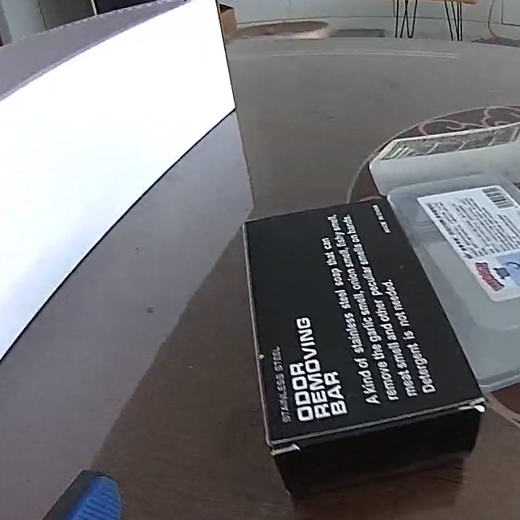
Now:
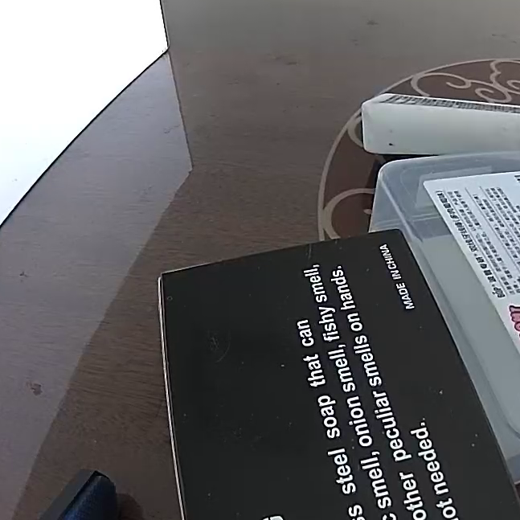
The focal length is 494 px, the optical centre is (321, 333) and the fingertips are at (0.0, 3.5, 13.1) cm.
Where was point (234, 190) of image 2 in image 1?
[287, 201]
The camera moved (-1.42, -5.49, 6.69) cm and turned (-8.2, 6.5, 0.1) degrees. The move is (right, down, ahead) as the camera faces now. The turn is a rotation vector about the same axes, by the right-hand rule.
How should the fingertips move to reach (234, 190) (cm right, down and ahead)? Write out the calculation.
Same point in image 1: (287, 201)
Lens distortion: small
Without the rotation = (287, 201) rotated by (8.2, -6.5, -0.1) degrees = (226, 119)
Parallax in y = 119 − 190 = -71 px
Pixels from centre = 119 − 333 = -214 px
Depth = (focal length × move down − pixels from centre × move ahead) ÷ parallax = (494 × (-5.49) − (-214) × 6.69) ÷ (-71) = (-2712.06 − (-1431.66)) ÷ (-71) = -1280.4 ÷ (-71) = 18.0 cm
Right of the camera ≈ -3.3 cm
Down from the camera ≈ -5.5 cm
Offset = (right, down, depth) − fingertips = (-3.3, -5.5, 18.0) − (0.0, 3.5, 13.1) = (-3.3, -9.0, 4.9) cm
Would closing now pinch that exact spot? no
